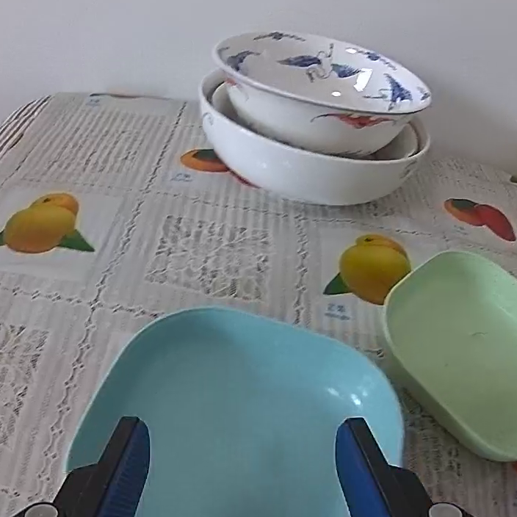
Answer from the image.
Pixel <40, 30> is 77mm above the table.
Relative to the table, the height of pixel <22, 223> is 0mm.
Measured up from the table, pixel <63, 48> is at 54mm.
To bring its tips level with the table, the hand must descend 95mm.
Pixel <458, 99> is 64mm above the table.
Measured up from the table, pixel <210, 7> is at 108mm.
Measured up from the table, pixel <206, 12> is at 102mm.
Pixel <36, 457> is 0mm above the table.
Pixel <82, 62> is 37mm above the table.
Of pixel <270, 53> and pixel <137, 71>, pixel <270, 53> is higher.
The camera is 218mm above the table.
